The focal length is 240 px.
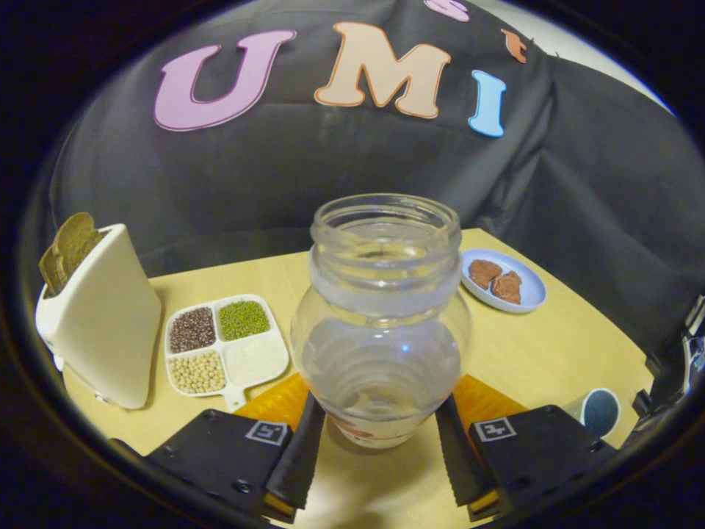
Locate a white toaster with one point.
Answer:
[102,316]

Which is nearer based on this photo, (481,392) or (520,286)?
(481,392)

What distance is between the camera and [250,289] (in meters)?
0.344

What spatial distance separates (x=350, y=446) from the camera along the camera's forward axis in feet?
0.526

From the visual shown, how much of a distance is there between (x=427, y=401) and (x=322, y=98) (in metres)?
0.560

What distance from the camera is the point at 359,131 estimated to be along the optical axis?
462 mm

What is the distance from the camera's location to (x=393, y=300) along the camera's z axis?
65mm

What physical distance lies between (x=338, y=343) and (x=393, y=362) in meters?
0.020

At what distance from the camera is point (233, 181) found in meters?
0.427

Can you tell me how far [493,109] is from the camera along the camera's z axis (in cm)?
52.4

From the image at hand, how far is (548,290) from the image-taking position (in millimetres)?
414

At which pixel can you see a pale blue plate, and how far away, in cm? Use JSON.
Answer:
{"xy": [504, 281], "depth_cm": 39.3}

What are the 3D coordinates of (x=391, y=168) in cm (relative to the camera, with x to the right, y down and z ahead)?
(9.0, -27.4, 54.9)

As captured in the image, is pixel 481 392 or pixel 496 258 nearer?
pixel 481 392

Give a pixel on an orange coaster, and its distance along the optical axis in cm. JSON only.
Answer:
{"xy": [278, 402], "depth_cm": 9.2}

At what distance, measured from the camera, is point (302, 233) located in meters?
0.562

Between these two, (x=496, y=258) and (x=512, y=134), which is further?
(x=512, y=134)

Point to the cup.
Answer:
[599, 411]

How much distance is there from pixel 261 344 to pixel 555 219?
44.88 inches

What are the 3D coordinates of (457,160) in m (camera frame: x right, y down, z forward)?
(0.295, -0.357, 0.599)

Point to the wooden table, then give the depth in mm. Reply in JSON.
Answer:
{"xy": [554, 353], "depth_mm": 262}

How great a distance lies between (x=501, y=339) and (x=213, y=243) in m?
0.602
